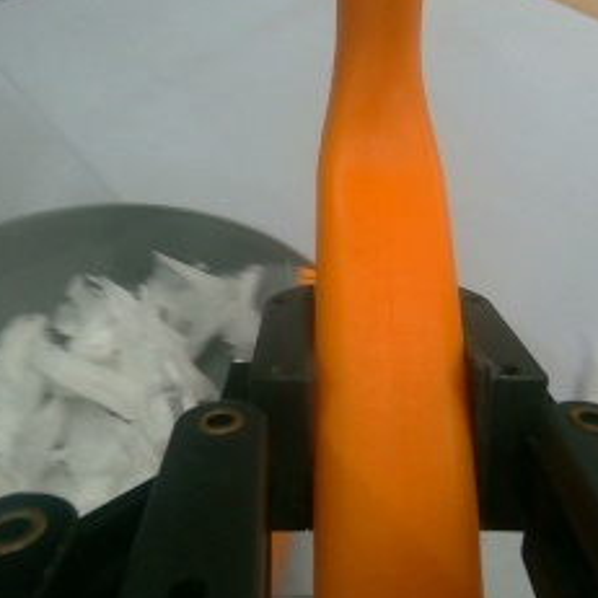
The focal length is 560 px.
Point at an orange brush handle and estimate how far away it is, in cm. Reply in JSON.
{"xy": [397, 524], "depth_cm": 7.3}
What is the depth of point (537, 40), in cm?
33.4
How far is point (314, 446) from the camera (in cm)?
8.1
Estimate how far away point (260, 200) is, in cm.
26.2
